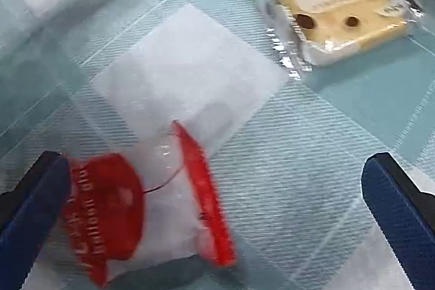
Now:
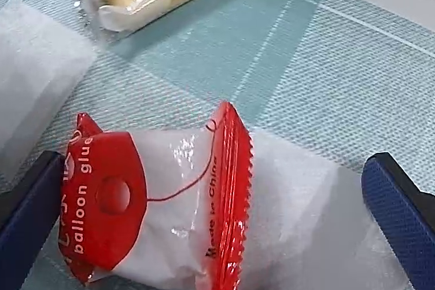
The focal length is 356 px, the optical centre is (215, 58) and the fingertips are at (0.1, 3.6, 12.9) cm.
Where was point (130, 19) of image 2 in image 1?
[325, 57]
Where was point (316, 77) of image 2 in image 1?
out of view
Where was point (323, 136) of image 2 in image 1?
out of view
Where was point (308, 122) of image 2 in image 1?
out of view
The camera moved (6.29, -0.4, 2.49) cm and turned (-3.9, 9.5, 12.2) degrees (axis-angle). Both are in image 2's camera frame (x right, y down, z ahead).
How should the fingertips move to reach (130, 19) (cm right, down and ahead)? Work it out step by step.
In image 1: (325, 57)
Lens distortion: small
With the camera's turn undone = (325, 57) rotated by (3.9, -9.5, -12.2) degrees = (259, 17)
Shift in x = 259 − 130 = 129 px
Pixels from centre = 259 − 215 = 44 px
Depth = (focal length × move right − pixels from centre × move ahead) ÷ shift = (356 × 6.29 − 44 × 2.49) ÷ 129 = (2239.24 − 109.56) ÷ 129 = 2129.68 ÷ 129 = 16.5 cm
Right of the camera ≈ -4.1 cm
Down from the camera ≈ -1.8 cm
From the fingertips = (right, down, depth) − fingertips = (-4.1, -1.8, 16.5) − (0.1, 3.6, 12.9) = (-4.2, -5.4, 3.6) cm
If I closed now, would that point be between the fingertips? no
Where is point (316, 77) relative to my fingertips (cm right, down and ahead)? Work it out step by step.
In image 1: out of view, so can't triangulate
Estimated depth ≈ 15.0 cm
Right of the camera ≈ 4.4 cm
Down from the camera ≈ 0.9 cm
From the fingertips = (right, down, depth) − fingertips = (4.4, 0.9, 15.0) − (0.1, 3.6, 12.9) = (4.3, -2.7, 2.1) cm
If I closed now, would that point be between the fingertips? no
